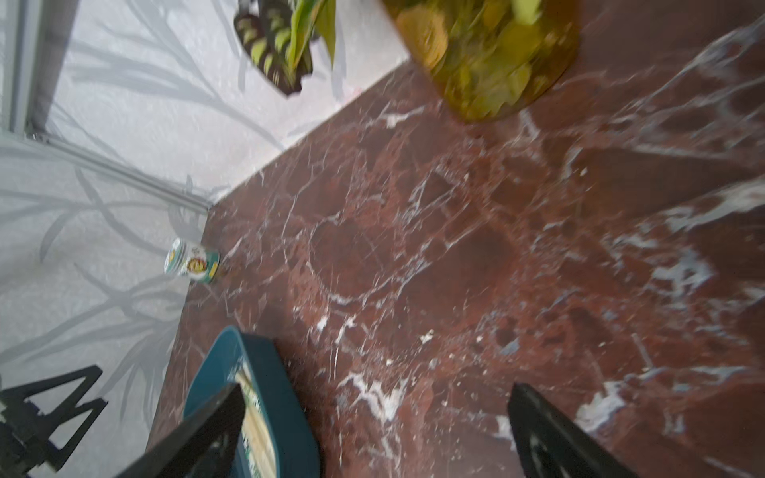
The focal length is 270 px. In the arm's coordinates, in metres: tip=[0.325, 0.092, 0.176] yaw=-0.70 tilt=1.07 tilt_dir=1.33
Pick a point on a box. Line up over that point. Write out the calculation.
Box: at (285, 397)
Where the gripper would land: (510, 384)
Gap right in the picture ≈ -0.248 m
Gap up in the picture ≈ -0.018 m
Picture right, in the arm's axes = (cos(yaw), sin(yaw)) = (cos(-0.70), sin(-0.70)) = (0.765, -0.644)
Picture up, in the arm's axes = (-sin(yaw), cos(yaw)) = (0.644, 0.765)
Move = gap right × picture right + gap up × picture up = -0.248 × (0.765, -0.644) + (-0.018) × (0.644, 0.765) = (-0.201, 0.146) m
Target = tip + move = (0.325, 0.092) + (-0.201, 0.146) = (0.124, 0.238) m
Length of the move = √((-0.201)² + 0.146²) = 0.248 m
Lined up before moving (within 0.02 m)? 0.248 ≥ 0.02, so no
